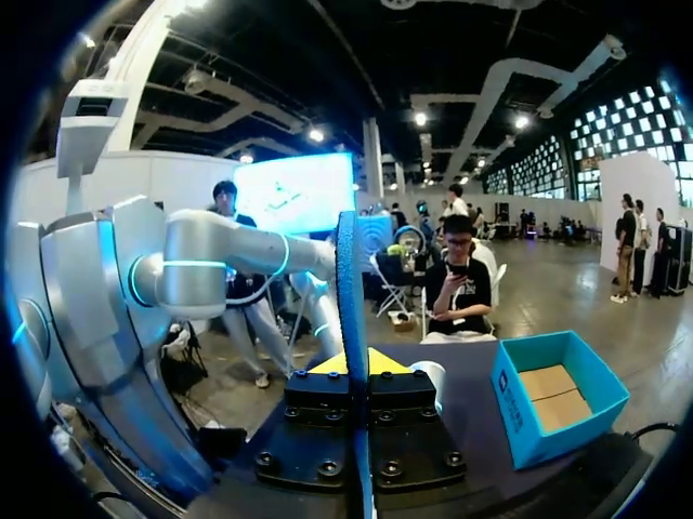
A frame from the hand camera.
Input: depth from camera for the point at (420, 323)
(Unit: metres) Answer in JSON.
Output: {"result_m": 2.68}
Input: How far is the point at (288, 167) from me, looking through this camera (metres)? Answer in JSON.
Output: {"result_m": 1.70}
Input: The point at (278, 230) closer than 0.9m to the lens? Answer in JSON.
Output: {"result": false}
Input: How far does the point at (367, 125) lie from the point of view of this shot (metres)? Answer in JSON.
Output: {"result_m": 5.01}
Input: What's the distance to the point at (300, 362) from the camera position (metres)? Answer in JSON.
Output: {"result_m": 2.03}
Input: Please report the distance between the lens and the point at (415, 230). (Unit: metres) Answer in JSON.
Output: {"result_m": 3.16}
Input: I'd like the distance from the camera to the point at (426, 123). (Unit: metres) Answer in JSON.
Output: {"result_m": 5.24}
